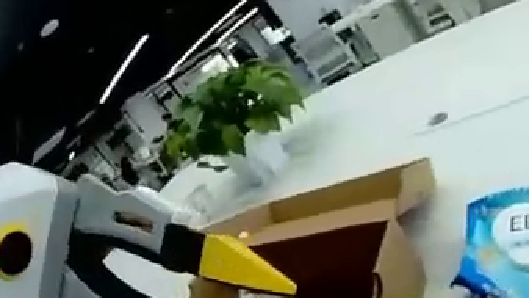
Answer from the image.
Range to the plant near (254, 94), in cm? Approx. 75.7cm.
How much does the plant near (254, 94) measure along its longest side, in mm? Approx. 370mm.
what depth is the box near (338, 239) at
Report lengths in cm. Approx. 32.4cm.
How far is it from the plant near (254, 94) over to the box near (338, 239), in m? Approx. 0.517m.
